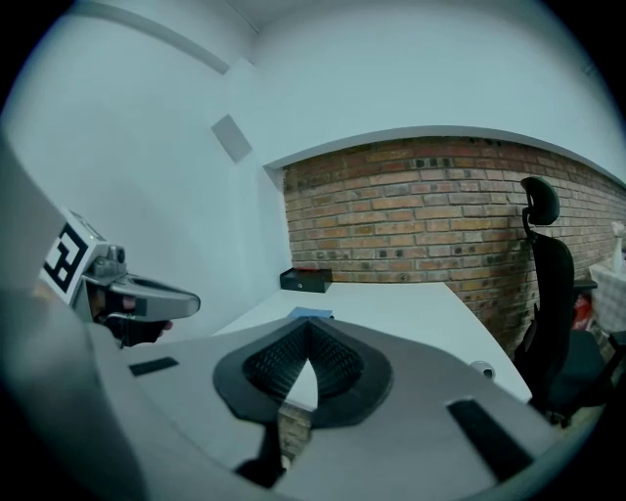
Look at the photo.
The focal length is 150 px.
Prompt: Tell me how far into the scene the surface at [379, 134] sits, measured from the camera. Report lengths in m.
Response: 0.496m

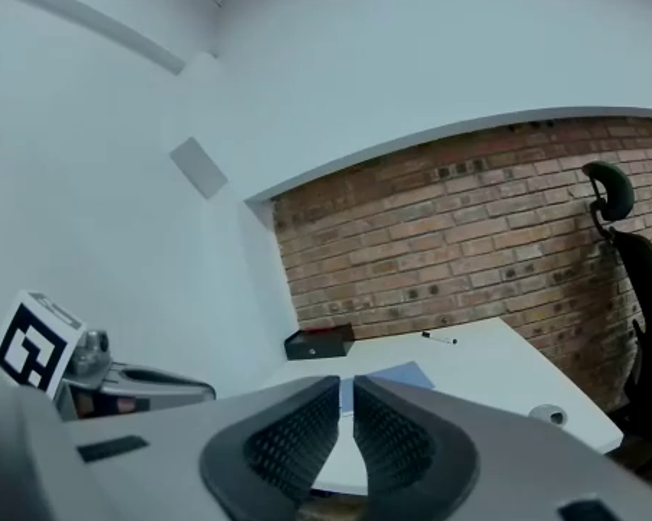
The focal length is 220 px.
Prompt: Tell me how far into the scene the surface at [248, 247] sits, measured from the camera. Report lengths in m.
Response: 0.820m

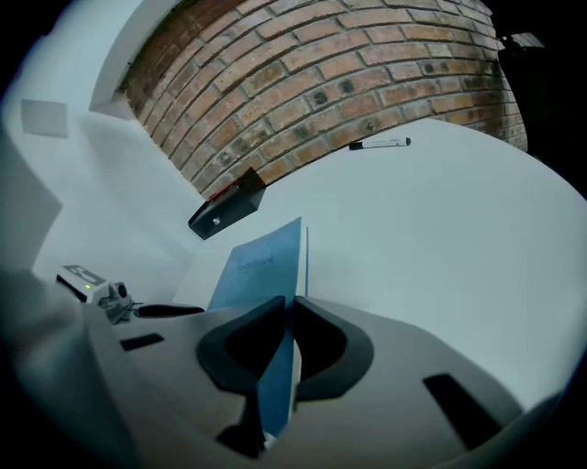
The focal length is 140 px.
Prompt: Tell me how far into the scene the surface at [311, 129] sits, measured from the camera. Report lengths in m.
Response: 0.325m

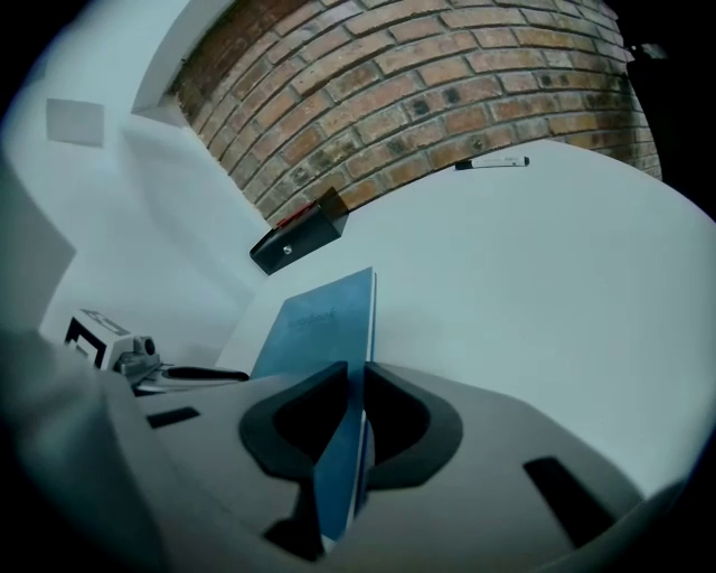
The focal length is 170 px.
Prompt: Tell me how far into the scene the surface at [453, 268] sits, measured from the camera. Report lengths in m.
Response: 0.135m

